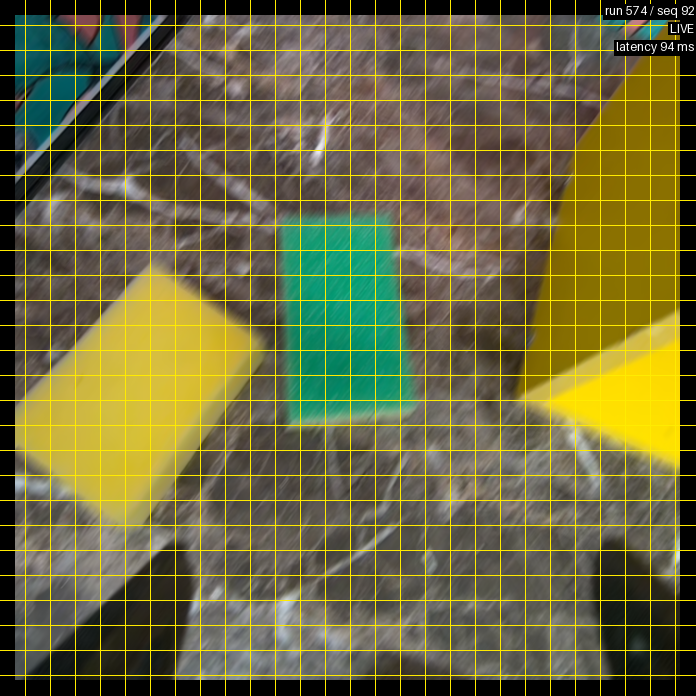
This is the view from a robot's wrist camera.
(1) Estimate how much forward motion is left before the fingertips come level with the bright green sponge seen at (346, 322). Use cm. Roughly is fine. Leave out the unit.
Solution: 16
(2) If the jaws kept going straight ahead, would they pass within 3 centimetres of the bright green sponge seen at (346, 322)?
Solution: nope
